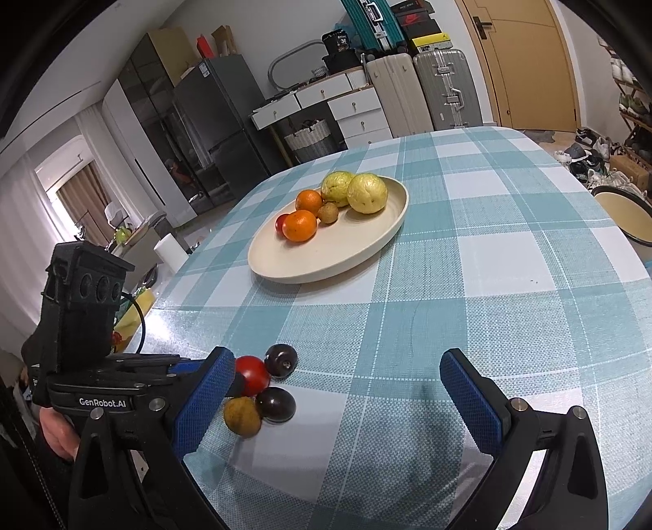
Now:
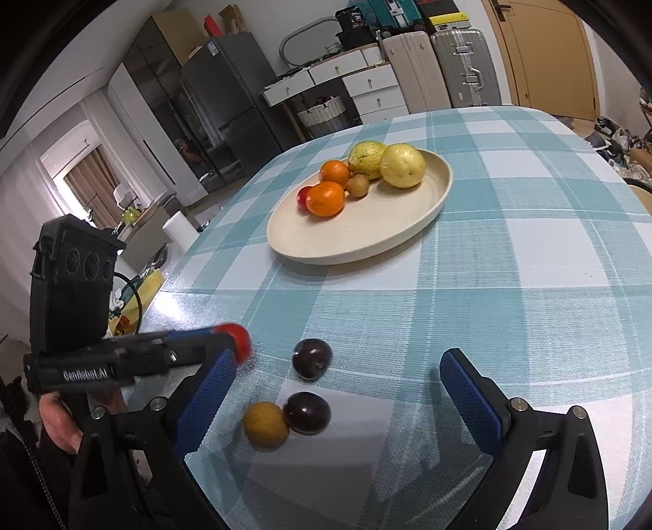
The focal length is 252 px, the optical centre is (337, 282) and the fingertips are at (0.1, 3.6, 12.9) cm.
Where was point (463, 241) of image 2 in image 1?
[416, 259]
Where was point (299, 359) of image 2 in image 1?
[269, 360]
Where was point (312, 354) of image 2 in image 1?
[280, 356]
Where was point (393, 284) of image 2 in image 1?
[352, 298]
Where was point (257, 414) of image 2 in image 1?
[235, 407]
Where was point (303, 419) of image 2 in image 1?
[272, 409]
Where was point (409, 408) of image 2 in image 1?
[360, 400]
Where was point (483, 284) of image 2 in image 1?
[429, 296]
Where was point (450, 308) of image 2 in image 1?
[398, 317]
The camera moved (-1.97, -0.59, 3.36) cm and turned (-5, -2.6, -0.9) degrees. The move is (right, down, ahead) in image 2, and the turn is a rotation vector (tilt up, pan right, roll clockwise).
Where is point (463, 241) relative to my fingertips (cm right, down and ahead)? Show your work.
Match in image 1: (416, 259)
Lens distortion: too large to triangulate
Depth by eye ≈ 18.4 cm
Right of the camera ≈ 10.2 cm
Down from the camera ≈ -3.3 cm
From the fingertips = (right, down, depth) − fingertips = (10.2, -3.3, 18.4) − (0.1, 3.6, 12.9) = (10.1, -6.9, 5.5) cm
Is that point where the fingertips would close? no
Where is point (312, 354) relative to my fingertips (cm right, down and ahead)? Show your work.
Match in image 1: (280, 356)
Lens distortion: small
Without the rotation = (280, 356) rotated by (5, 2.6, 0.9) degrees = (292, 331)
Parallax in y = 331 − 354 = -23 px
Pixels from centre = 331 − 282 = 49 px
Depth = (focal length × move down − pixels from centre × move ahead) / parallax = (252 × (-0.59) − 49 × 3.36) / (-23) = (-148.68 − 164.64) / (-23) = -313.32 / (-23) = 13.6 cm
Right of the camera ≈ -1.4 cm
Down from the camera ≈ 4.1 cm
From the fingertips = (right, down, depth) − fingertips = (-1.4, 4.1, 13.6) − (0.1, 3.6, 12.9) = (-1.5, 0.5, 0.7) cm
Is that point where the fingertips would close? maybe
